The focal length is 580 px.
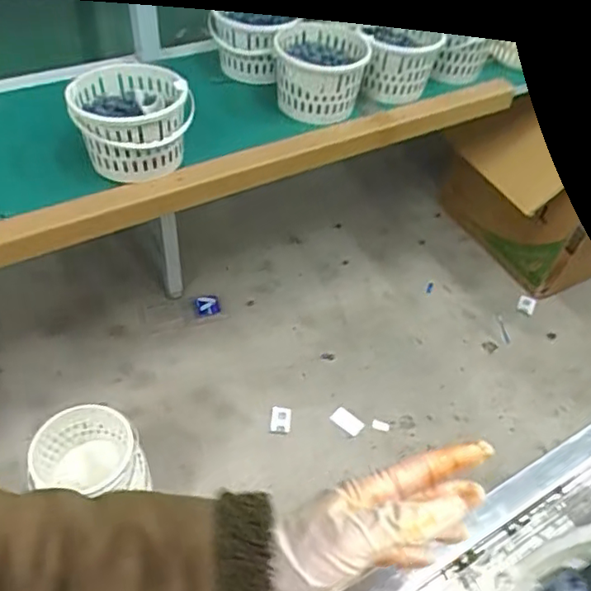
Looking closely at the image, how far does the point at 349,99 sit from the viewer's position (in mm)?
1095

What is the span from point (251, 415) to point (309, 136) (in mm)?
728

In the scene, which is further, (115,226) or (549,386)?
(549,386)

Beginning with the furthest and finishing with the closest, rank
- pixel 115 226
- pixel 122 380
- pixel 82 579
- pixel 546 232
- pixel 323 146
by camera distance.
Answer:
pixel 546 232, pixel 122 380, pixel 323 146, pixel 115 226, pixel 82 579

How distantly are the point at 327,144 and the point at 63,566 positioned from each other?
2.994 ft

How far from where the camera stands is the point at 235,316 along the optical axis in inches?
64.48

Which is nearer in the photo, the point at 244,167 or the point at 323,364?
the point at 244,167

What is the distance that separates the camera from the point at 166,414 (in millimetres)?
1457

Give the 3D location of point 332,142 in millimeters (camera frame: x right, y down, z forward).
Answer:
(68, -284, 1065)

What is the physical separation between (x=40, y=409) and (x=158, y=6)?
3.171 feet

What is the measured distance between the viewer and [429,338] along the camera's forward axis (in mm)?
1639

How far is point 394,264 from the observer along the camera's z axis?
1867 mm

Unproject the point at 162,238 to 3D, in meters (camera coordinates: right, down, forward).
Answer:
(-0.344, -0.148, 1.484)

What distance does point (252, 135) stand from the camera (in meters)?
1.05

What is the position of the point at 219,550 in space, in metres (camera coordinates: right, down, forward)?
(-0.035, 0.118, 0.265)

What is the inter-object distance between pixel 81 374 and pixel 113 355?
0.10m

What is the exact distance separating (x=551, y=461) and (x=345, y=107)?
80.7cm

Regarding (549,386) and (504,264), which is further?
(504,264)

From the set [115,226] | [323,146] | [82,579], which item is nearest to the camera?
[82,579]

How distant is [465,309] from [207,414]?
848mm

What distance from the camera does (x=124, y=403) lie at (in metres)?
1.46

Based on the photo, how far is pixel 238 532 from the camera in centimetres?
27.1

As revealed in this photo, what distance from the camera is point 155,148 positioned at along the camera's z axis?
888 millimetres
